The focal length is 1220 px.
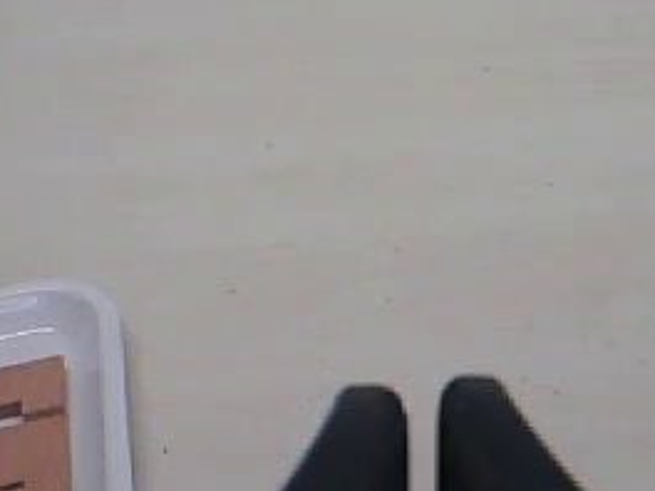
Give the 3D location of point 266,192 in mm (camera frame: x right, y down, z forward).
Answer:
(-25, -22, 494)

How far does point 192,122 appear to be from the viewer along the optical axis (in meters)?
0.543

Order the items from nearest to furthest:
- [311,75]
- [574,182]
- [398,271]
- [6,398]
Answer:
[6,398] < [398,271] < [574,182] < [311,75]

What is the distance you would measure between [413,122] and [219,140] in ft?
0.276

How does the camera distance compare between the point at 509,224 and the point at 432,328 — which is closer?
the point at 432,328

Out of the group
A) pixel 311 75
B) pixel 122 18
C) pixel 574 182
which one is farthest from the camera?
pixel 122 18

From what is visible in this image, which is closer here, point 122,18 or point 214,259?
point 214,259

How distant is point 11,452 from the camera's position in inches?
15.12

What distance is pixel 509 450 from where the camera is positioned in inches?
3.92

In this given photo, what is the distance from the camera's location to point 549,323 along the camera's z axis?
0.414 metres

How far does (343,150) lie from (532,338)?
0.466 feet

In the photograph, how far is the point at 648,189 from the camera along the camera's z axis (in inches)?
18.55

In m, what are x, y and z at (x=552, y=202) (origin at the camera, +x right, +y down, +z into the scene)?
(0.087, -0.017, 0.469)

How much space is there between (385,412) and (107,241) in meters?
0.379

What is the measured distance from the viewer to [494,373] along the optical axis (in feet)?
1.301

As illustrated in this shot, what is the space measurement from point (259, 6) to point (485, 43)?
0.418 feet

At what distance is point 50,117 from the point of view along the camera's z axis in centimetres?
55.8

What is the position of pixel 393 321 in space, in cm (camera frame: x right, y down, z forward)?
(2.3, 2.6, 42.3)

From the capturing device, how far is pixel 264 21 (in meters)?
0.621

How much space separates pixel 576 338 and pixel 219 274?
13.3cm

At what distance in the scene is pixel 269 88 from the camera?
56.4cm

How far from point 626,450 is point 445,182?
0.155 meters
